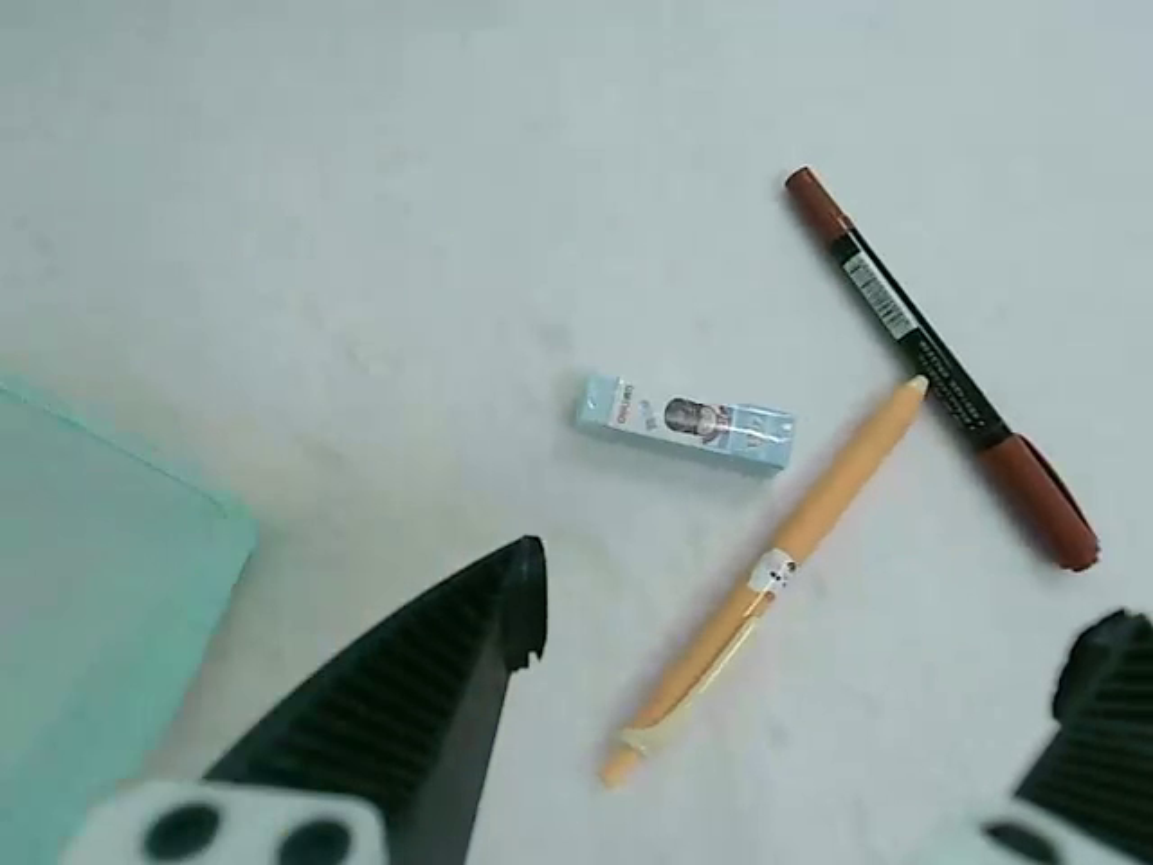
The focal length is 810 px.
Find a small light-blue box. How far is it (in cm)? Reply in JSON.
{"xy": [685, 420], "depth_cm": 20.8}
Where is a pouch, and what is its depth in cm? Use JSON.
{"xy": [90, 597], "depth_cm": 21.4}
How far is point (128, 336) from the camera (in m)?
0.23
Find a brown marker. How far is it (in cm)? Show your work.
Position in the image: (937, 359)
Opposite edges: (800, 167), (1087, 566)
Apparent size = sqrt((1087 - 800)^2 + (566 - 167)^2) = 491 px
True size ≈ 13.0 cm
Depth = focal length * true size / apparent size = 810 * 13.0 / 491 = 21.4 cm
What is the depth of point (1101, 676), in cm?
9.2
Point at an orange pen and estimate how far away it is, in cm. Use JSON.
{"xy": [775, 579], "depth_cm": 20.9}
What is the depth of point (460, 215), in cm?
23.3
